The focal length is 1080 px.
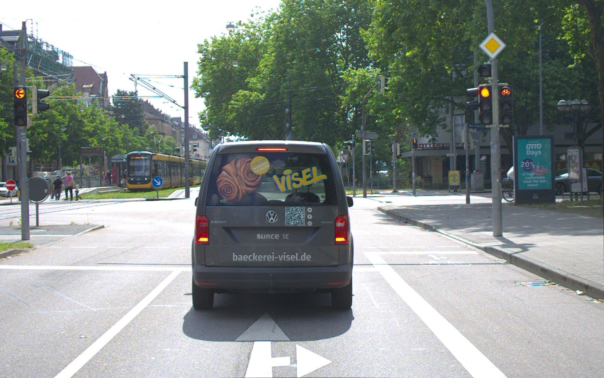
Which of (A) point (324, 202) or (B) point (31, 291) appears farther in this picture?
(B) point (31, 291)

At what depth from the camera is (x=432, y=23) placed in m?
42.1

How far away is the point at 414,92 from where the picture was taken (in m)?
77.3

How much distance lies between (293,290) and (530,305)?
119 inches

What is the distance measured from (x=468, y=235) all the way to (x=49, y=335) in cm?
1483

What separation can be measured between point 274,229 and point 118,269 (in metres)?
5.68

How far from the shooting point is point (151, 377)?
7.94m

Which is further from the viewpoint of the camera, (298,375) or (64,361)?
(64,361)

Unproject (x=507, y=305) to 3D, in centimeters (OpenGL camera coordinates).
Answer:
(237, -136, -1231)

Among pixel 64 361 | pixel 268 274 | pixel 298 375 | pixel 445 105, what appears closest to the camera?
pixel 298 375

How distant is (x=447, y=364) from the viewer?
8608 mm

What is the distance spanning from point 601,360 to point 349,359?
6.73 feet

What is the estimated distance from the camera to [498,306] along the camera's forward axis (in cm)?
1220

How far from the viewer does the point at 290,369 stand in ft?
27.0

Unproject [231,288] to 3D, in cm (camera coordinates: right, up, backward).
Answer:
(-70, -104, -1094)

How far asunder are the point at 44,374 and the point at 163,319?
2934 mm

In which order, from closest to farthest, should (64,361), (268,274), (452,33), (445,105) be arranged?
(64,361) < (268,274) < (452,33) < (445,105)

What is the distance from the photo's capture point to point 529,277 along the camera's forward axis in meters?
15.5

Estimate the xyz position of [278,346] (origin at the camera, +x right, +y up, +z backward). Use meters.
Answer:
(-0.19, -1.41, -9.53)

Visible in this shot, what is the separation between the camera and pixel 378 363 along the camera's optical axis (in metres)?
8.66

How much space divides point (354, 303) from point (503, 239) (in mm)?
11138

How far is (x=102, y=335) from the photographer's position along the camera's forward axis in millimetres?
10018
